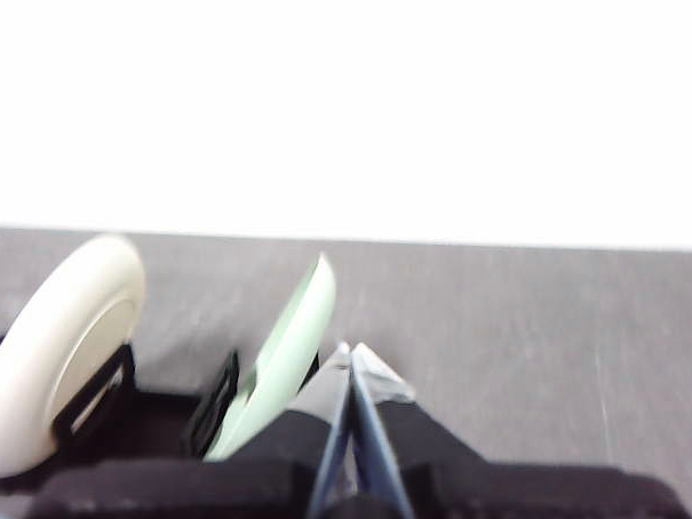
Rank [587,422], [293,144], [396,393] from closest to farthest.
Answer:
1. [396,393]
2. [587,422]
3. [293,144]

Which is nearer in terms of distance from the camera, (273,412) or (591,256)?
(273,412)

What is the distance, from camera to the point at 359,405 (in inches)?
4.17

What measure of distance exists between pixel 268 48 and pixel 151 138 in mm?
243

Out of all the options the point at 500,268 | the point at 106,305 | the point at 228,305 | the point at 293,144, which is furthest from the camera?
the point at 293,144

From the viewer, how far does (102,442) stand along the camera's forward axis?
0.452 meters

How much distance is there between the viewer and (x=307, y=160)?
802mm

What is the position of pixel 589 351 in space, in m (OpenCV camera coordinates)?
(0.263, 0.100, 0.556)

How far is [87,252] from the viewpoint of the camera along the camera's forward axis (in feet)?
1.230

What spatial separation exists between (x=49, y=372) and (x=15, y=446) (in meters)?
0.057

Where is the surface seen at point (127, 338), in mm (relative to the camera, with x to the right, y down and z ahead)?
(-201, 73, 479)

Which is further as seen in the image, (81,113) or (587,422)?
(81,113)

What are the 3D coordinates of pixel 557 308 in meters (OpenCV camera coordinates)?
(0.261, 0.060, 0.634)

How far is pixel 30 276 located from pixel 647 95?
89.0 centimetres

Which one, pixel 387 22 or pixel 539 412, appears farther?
pixel 387 22

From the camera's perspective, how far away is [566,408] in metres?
0.481

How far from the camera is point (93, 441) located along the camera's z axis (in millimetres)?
441

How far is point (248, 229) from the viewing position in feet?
2.852

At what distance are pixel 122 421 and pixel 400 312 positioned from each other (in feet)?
1.074

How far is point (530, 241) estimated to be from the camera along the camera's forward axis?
80.4cm

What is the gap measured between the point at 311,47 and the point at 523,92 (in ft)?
0.980

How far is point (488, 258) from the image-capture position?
76.1cm

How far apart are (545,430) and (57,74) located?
829mm
